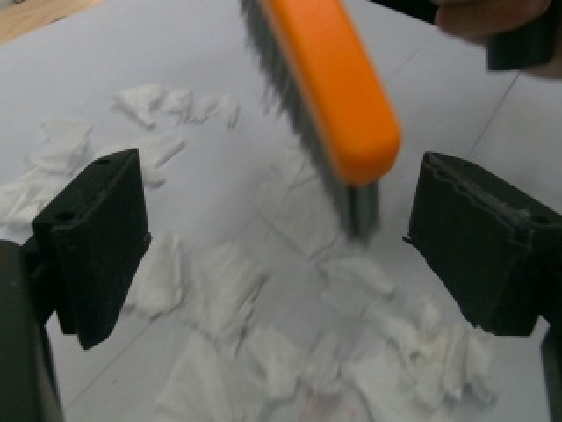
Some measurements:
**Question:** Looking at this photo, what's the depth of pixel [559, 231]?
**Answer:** Looks like 2.9 inches.

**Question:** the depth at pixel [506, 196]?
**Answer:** 3.4 inches.

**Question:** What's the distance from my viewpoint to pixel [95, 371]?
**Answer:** 7.2 inches or so.

